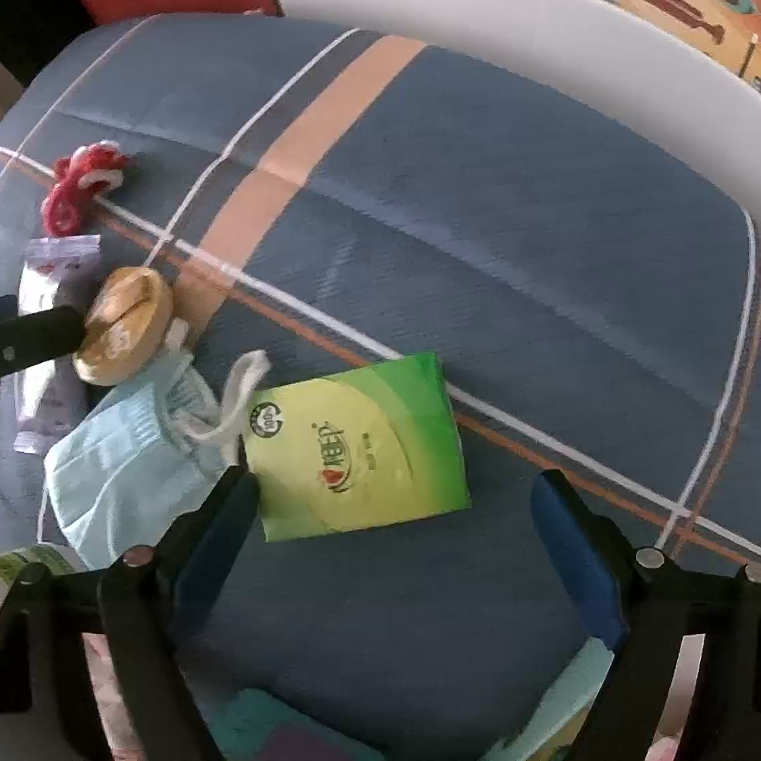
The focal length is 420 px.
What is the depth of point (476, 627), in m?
0.12
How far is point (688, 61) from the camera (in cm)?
12.7
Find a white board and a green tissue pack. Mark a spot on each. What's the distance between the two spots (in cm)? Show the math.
White board: pixel (564, 39), depth ~ 15.9 cm
Green tissue pack: pixel (361, 448), depth ~ 11.6 cm
Gap across the image ~ 22.0 cm
Depth gap = 15.9 - 11.6 = 4.3 cm
Total distance = sqrt(gap across the image**2 + depth gap**2) = sqrt(22.0**2 + 4.3**2) = 22.4 cm
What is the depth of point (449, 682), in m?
0.12
